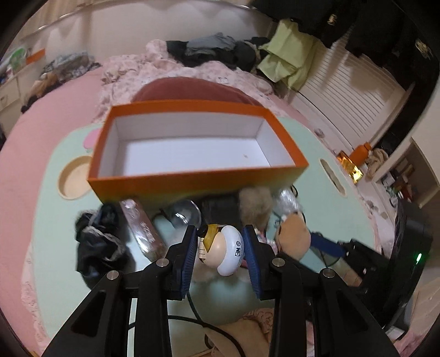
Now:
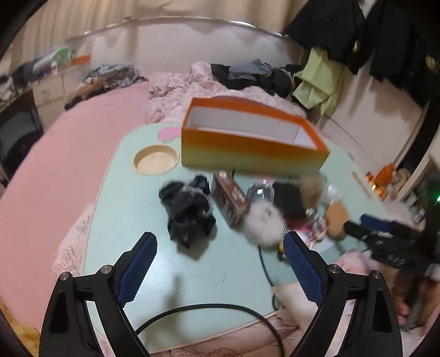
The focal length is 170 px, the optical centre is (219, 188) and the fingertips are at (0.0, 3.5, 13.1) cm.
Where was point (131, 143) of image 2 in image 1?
[58, 159]
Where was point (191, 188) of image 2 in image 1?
[92, 230]
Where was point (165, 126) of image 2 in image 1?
[94, 128]
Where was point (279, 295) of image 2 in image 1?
[210, 336]
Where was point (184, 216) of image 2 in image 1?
[87, 265]
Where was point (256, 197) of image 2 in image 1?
[178, 221]
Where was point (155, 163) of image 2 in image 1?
[81, 179]
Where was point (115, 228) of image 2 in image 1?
[51, 268]
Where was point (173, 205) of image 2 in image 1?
[78, 251]
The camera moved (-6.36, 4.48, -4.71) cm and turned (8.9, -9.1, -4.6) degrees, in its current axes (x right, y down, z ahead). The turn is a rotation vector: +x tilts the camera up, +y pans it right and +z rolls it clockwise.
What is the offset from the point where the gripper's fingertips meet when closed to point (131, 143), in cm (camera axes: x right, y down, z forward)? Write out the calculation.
In image 1: (58, 159)
Lens distortion: too large to triangulate
Depth by eye ≈ 26.6 cm
Right of the camera ≈ -15.6 cm
Down from the camera ≈ -8.1 cm
Offset = (right, down, depth) − fingertips = (-15.6, -8.1, 26.6) − (0.0, 3.5, 13.1) = (-15.6, -11.6, 13.5) cm
Would the fingertips close on that exact spot? no
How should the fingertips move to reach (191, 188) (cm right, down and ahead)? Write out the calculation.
In image 1: (92, 230)
Lens distortion: too large to triangulate
Depth by eye ≈ 17.3 cm
Right of the camera = (x − centre x) × depth / focal length = (191 − 219) × 17.3 / 170 = -2.8 cm
Down from the camera = (y − centre y) × depth / focal length = (188 − 188) × 17.3 / 170 = 0.0 cm
Offset = (right, down, depth) − fingertips = (-2.8, 0.0, 17.3) − (0.0, 3.5, 13.1) = (-2.8, -3.5, 4.2) cm
Would the fingertips close on that exact spot? no
